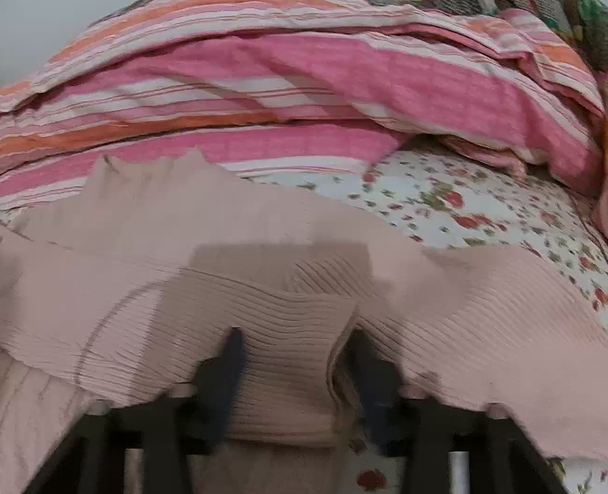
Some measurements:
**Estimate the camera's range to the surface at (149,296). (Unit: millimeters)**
138

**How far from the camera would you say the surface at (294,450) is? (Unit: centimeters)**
8.3

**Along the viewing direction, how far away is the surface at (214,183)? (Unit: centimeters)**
22.8

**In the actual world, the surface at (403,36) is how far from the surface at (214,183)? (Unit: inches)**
9.7

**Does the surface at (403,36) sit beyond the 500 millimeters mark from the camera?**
No

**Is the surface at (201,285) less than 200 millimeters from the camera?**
Yes

